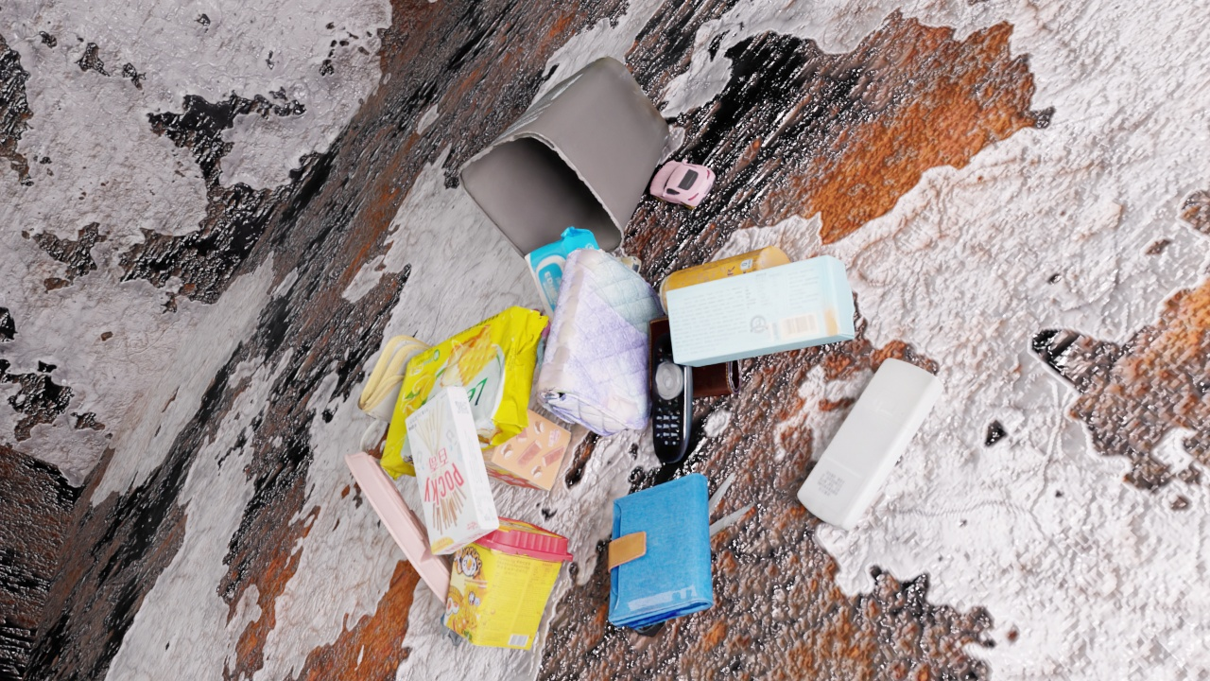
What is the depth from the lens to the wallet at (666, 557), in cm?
81.8
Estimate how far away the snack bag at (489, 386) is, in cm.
101.6
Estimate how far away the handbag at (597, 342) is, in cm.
98.1
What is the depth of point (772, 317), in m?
0.81
